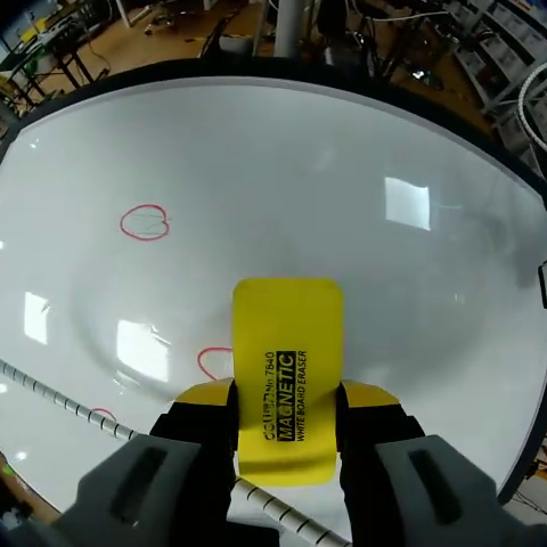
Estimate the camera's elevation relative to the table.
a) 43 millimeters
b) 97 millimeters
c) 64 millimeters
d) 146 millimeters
d
